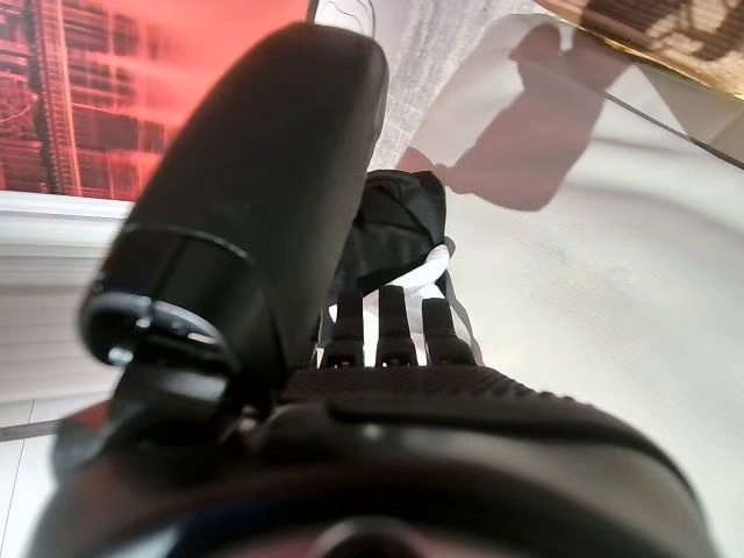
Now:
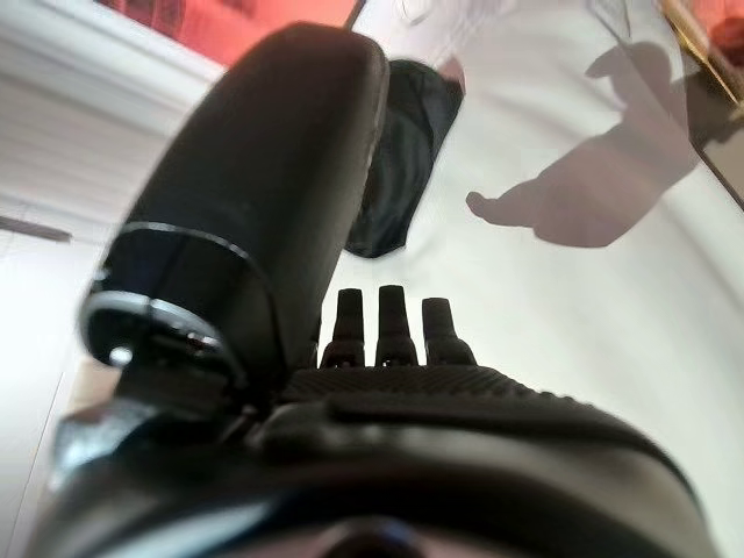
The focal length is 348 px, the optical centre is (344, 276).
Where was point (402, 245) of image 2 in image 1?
hidden
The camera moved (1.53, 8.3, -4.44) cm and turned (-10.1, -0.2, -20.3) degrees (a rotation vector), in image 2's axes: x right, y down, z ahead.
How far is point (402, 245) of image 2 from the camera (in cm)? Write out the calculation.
Same point in image 1: hidden, so can't triangulate
Depth ≈ 41.0 cm
